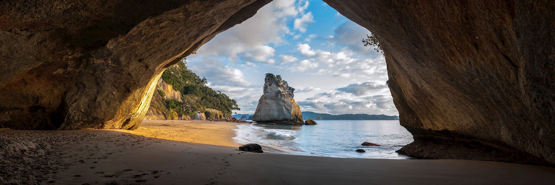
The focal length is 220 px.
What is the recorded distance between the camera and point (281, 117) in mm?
53625

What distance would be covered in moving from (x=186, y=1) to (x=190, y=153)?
4670 mm

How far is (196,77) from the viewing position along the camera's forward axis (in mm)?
56719

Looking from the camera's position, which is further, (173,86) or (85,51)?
(173,86)

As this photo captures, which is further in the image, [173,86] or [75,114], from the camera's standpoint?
[173,86]

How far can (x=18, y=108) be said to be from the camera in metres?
8.02

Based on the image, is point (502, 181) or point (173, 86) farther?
point (173, 86)

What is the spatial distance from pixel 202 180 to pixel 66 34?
294 inches

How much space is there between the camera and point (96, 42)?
7.67 metres

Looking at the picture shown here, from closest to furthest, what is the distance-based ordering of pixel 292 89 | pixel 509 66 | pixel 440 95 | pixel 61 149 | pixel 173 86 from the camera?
1. pixel 509 66
2. pixel 61 149
3. pixel 440 95
4. pixel 173 86
5. pixel 292 89

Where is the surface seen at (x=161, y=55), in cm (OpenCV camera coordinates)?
(-471, -152, 912)

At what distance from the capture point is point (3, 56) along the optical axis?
20.5ft

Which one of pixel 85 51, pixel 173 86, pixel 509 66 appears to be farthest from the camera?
pixel 173 86

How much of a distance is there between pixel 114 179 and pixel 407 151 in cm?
1079

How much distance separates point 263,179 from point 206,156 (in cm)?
225

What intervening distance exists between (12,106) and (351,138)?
20682mm

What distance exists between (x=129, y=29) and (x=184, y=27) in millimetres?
1711

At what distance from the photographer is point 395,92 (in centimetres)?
1048

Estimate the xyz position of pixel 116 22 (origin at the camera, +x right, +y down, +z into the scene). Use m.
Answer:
(-5.17, -2.26, 7.24)

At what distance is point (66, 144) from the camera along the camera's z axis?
520 cm

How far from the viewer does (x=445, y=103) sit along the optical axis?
20.4 ft

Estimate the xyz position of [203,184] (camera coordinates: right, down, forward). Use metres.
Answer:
(-0.88, 1.10, 2.70)

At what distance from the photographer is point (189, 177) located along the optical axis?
300 centimetres
